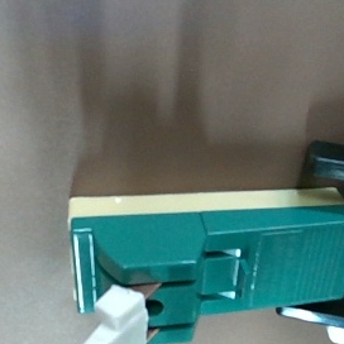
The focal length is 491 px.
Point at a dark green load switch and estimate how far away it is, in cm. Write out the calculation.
Pixel: (272, 253)
Endpoints: (214, 192), (219, 313)
Apparent size = √((219 − 214)² + (313 − 192)²) = 121 px
Physical size ≈ 5.0 cm
Distance from the camera = focal length × physical size ÷ apparent size = 491 × 5.0 ÷ 121 = 20.3 cm
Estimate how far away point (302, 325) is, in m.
0.26
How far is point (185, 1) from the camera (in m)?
0.17
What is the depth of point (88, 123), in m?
0.19
